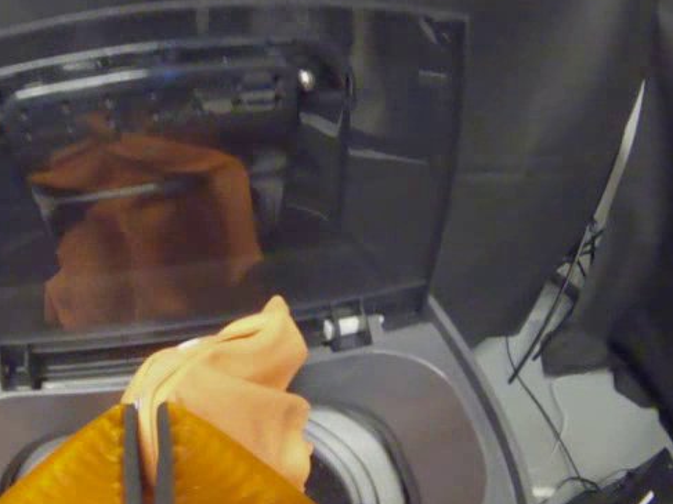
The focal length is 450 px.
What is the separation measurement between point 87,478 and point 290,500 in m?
0.05

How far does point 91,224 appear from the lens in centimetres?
20.7

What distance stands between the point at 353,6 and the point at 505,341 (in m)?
1.19

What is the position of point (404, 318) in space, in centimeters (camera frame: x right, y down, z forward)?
(5.2, 5.4, 32.8)

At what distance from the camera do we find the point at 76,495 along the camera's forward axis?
7.7 cm

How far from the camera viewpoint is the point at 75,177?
0.609 ft

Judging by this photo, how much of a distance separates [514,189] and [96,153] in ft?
2.11

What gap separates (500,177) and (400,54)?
477 millimetres

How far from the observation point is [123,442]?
0.11 m

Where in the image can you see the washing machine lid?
(143,169)

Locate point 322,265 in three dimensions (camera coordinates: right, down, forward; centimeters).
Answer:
(-0.8, 1.0, 28.9)

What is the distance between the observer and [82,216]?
0.20 m

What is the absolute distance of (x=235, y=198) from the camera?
0.762ft

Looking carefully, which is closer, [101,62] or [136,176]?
[101,62]

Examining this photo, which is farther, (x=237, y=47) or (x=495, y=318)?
(x=495, y=318)

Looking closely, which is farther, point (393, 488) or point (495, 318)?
point (495, 318)

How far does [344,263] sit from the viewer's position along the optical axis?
0.966 ft

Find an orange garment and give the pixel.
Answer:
[237, 383]

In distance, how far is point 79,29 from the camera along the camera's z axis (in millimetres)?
147
